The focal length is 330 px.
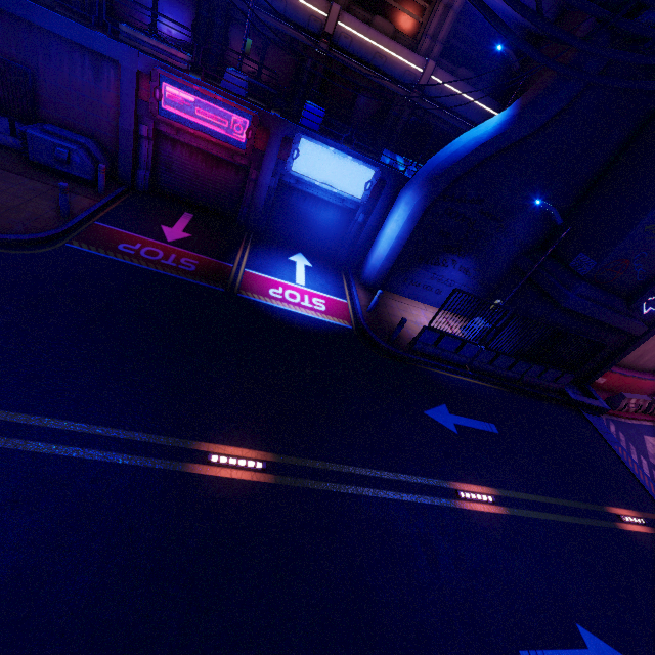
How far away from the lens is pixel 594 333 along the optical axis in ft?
44.9

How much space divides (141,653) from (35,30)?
17.1 meters

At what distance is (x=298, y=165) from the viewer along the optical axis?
1348cm

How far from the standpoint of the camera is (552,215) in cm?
1212

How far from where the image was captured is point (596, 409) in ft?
48.5

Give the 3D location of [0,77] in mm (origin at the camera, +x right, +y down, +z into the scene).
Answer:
(-11108, -8500, 11125)

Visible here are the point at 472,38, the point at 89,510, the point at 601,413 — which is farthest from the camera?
the point at 472,38

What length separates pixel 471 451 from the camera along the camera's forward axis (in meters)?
9.81

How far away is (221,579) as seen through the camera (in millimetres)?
5250

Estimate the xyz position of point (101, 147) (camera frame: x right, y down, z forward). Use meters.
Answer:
(-8.77, -6.98, 12.73)

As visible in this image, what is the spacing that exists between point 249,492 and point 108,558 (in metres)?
2.32

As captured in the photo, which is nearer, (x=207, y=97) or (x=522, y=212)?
(x=207, y=97)

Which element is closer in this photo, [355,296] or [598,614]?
[598,614]

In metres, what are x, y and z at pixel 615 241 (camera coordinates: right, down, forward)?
(10.40, -3.12, 11.82)

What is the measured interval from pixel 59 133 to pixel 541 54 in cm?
1520

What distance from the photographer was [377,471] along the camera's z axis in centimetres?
798

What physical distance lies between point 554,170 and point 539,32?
868cm

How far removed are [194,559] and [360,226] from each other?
14241 mm

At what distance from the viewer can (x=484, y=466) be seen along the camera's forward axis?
9570 mm

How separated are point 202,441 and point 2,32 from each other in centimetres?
1508

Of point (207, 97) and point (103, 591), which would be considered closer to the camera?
point (103, 591)

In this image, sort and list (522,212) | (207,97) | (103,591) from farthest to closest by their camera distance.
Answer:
(522,212) → (207,97) → (103,591)

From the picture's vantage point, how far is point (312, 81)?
16797 millimetres
